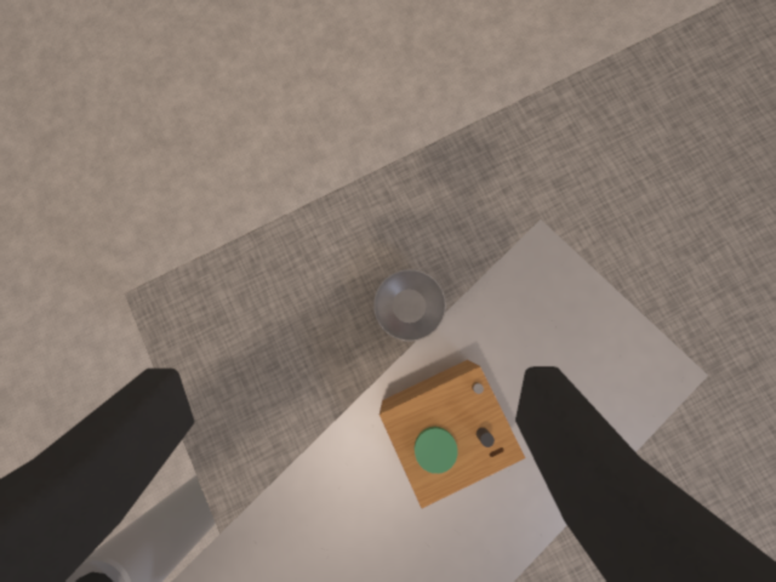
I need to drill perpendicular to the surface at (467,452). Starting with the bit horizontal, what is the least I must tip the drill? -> 90 degrees
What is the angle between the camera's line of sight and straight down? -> 6 degrees
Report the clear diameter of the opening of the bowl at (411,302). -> 8.5 centimeters
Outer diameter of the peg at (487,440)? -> 1.4 centimeters
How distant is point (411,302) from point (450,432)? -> 15.8 centimeters
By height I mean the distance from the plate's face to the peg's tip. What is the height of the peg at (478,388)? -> 0.9 centimeters
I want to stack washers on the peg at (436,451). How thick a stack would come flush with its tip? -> 0.8 centimeters
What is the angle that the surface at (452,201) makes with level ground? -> 0 degrees
